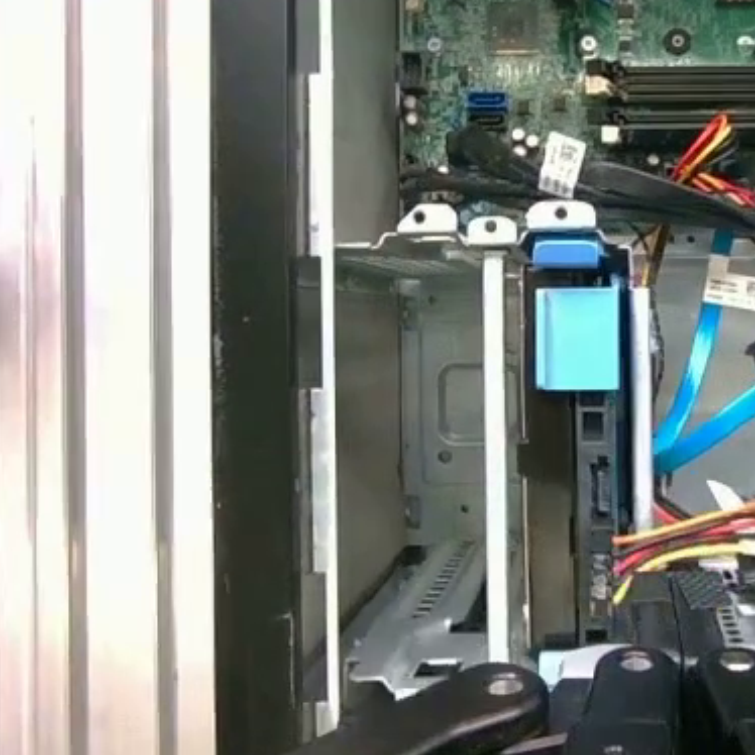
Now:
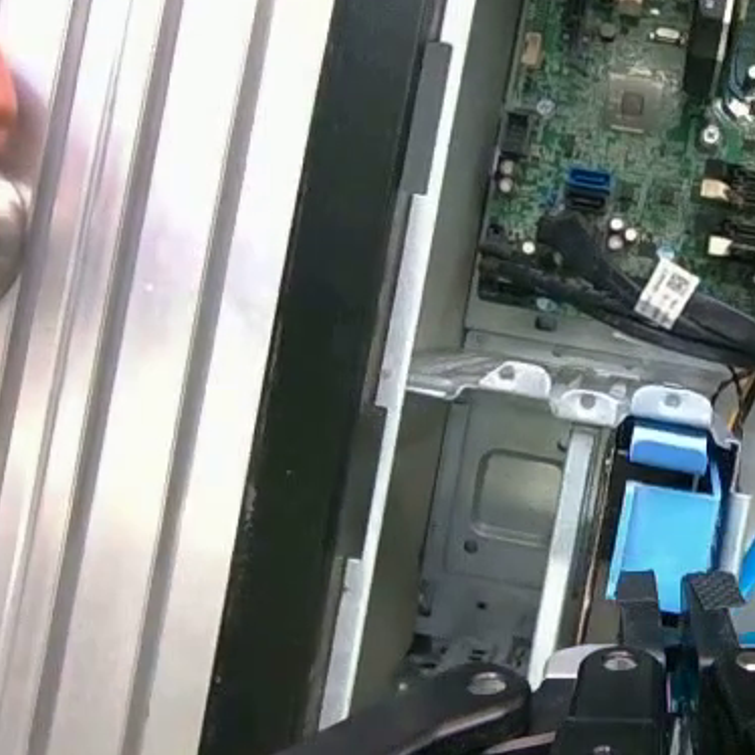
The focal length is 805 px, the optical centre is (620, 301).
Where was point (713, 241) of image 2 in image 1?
[604, 130]
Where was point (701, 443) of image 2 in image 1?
[593, 243]
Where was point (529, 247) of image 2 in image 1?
[443, 169]
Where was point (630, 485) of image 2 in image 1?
[540, 291]
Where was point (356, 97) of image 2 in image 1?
out of view
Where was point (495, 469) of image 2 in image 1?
[453, 383]
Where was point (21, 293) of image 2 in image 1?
out of view
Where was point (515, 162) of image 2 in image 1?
[417, 97]
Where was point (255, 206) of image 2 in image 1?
[186, 189]
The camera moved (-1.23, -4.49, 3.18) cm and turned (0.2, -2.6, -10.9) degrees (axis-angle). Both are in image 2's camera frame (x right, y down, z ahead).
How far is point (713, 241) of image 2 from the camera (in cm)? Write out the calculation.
In image 1: (604, 130)
Lens distortion: small
Corrected for the turn = (604, 130) rotated by (-0.2, 2.6, 10.9) degrees = (673, 136)
Shift in y = 136 - 241 = -105 px
Pixels from centre = 136 - 301 = -165 px
Depth = (focal length × move down - pixels from centre × move ahead) / shift = (805 × (-4.49) - (-165) × 3.18) / (-105) = (-3614.45 - (-524.7)) / (-105) = -3089.75 / (-105) = 29.4 cm
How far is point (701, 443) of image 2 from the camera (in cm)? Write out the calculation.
In image 1: (593, 243)
Lens distortion: small
Corrected for the turn = (593, 243) rotated by (-0.2, 2.6, 10.9) degrees = (641, 245)
Shift in y = 245 - 443 = -198 px
Pixels from centre = 245 - 301 = -56 px
Depth = (focal length × move down - pixels from centre × move ahead) / shift = (805 × (-4.49) - (-56) × 3.18) / (-198) = (-3614.45 - (-178.08)) / (-198) = -3436.37 / (-198) = 17.4 cm
